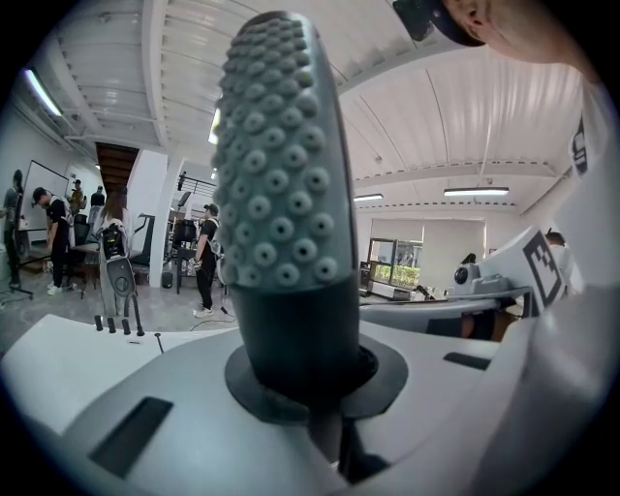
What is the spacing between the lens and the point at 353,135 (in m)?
1.71

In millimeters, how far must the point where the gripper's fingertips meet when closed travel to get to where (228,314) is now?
2410

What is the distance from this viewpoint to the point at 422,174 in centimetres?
196.0

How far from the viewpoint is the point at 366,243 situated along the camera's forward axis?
181.11 inches

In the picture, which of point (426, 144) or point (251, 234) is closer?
point (251, 234)

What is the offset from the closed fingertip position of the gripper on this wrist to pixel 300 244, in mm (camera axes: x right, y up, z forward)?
(-10, 53, -77)

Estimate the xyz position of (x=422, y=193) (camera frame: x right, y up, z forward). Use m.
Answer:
(2.570, 1.143, 2.767)

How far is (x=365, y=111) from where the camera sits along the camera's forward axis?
126.8cm

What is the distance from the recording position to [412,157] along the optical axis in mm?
1795

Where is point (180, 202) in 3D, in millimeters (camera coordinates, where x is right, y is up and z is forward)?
(-2980, 922, 2635)

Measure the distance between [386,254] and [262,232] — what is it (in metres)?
4.84

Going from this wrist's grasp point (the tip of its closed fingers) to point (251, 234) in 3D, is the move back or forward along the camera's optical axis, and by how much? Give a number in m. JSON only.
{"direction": "back", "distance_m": 0.076}

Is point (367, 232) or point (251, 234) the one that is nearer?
point (251, 234)

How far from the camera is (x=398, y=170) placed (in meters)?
2.22

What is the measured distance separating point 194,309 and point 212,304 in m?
0.34

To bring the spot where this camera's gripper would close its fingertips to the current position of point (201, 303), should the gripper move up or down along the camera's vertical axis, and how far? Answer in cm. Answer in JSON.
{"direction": "down", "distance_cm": 94.7}

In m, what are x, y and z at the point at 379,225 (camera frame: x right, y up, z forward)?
(2.215, 0.577, 4.439)

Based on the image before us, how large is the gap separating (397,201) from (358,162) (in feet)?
6.65

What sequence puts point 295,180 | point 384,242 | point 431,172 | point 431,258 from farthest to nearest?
1. point 384,242
2. point 431,258
3. point 431,172
4. point 295,180

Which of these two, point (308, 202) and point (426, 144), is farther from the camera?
point (426, 144)

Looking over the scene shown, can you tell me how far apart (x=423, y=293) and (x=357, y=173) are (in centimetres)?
344.1

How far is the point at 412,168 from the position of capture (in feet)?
6.69

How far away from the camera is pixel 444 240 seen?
3.01m

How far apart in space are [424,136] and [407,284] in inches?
146.66

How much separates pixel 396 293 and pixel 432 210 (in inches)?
96.26

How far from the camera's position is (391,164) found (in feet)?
6.97

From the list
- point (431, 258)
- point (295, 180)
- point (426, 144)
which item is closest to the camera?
point (295, 180)
